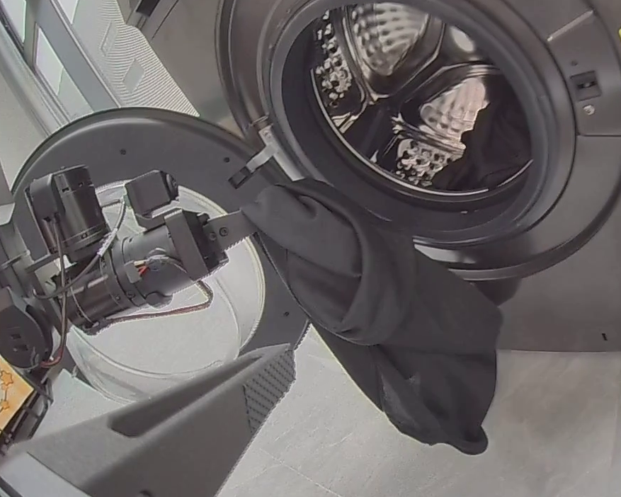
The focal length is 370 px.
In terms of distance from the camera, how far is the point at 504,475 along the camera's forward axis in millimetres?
468

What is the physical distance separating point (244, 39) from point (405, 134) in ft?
0.789

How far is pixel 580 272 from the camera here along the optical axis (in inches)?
13.44

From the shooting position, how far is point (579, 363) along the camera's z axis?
478mm

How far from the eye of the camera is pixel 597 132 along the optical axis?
8.53 inches

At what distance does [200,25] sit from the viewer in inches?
15.03

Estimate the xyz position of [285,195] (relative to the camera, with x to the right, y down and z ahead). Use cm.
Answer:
(-2.0, -4.0, 29.3)

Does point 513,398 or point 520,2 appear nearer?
point 520,2

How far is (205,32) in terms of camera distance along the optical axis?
0.387 meters

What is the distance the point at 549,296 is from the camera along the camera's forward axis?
0.407 meters

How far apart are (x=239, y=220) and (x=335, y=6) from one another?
7.54 inches

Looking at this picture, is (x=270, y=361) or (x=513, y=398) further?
(x=513, y=398)

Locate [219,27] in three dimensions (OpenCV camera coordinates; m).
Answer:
(-0.114, -0.228, 0.368)

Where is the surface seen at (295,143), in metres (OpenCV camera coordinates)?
(-0.022, -0.125, 0.449)

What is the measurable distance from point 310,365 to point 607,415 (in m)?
0.674

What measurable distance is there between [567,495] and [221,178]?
61.3 centimetres

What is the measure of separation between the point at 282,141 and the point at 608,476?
61.7 cm

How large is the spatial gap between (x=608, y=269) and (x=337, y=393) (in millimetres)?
639

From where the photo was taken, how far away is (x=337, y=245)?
0.286 meters

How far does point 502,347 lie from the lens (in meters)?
0.586

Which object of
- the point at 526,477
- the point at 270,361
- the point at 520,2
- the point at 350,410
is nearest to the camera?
the point at 270,361

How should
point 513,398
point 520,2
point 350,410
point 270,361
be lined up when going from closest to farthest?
point 270,361
point 520,2
point 513,398
point 350,410
